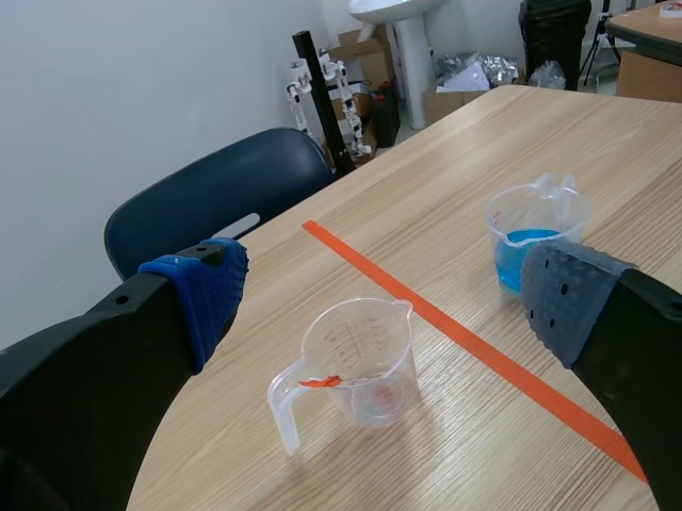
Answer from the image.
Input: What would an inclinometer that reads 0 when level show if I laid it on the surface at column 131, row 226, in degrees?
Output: 59
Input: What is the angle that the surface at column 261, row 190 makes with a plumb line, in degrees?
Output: 18
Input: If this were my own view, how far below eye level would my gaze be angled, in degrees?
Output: 36
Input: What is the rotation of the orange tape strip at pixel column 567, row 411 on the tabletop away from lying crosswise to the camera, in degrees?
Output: 56
